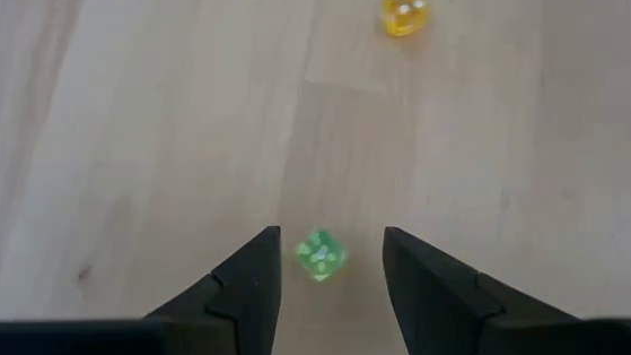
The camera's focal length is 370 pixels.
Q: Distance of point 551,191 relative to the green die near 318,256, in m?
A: 0.092 m or so.
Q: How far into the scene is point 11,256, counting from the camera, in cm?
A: Roughly 12.7 cm from the viewpoint.
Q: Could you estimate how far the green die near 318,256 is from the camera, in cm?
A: I'd estimate 12.5 cm.
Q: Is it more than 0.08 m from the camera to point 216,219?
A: Yes
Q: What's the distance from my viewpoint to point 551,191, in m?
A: About 0.141 m from the camera.
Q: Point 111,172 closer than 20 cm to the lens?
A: Yes
